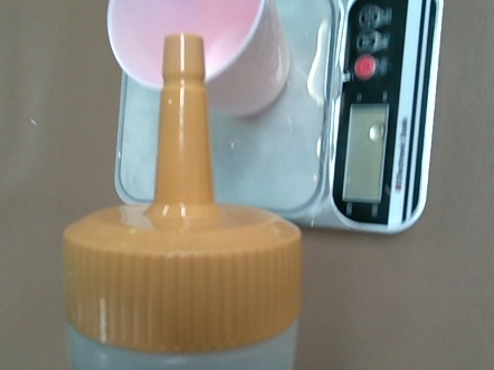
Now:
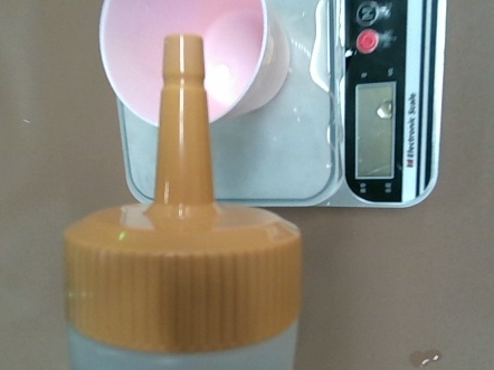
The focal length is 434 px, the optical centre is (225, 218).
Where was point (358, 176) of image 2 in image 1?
[345, 194]
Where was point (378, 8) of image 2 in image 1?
[377, 38]
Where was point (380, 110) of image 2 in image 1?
[372, 131]
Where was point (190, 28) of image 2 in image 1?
[199, 29]
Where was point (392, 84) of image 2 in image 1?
[386, 107]
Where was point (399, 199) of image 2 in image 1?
[385, 222]
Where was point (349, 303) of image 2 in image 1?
[325, 336]
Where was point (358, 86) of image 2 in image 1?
[352, 106]
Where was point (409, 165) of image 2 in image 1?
[397, 189]
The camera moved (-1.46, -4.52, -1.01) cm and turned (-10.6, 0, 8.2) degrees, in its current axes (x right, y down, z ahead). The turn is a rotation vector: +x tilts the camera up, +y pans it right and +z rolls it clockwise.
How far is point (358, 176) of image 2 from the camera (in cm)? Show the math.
Match in image 1: (345, 194)
Lens distortion: small
Corrected for the turn = (345, 194) rotated by (10.6, 0, -8.2) degrees = (338, 94)
Parallax in y = 94 − 176 = -82 px
Pixels from centre = 94 − 218 = -124 px
Depth = (focal length × move down − pixels from centre × move ahead) ÷ parallax = (434 × (-4.52) − (-124) × (-1.01)) ÷ (-82) = (-1961.68 − 125.24) ÷ (-82) = -2086.92 ÷ (-82) = 25.5 cm
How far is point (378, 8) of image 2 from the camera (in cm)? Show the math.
Match in image 1: (377, 38)
Lens distortion: small
Corrected for the turn = (377, 38) rotated by (10.6, 0, -8.2) degrees = (357, -88)
Parallax in y = -88 − 8 = -96 px
Pixels from centre = -88 − 218 = -306 px
Depth = (focal length × move down − pixels from centre × move ahead) ÷ parallax = (434 × (-4.52) − (-306) × (-1.01)) ÷ (-96) = (-1961.68 − 309.06) ÷ (-96) = -2270.74 ÷ (-96) = 23.7 cm
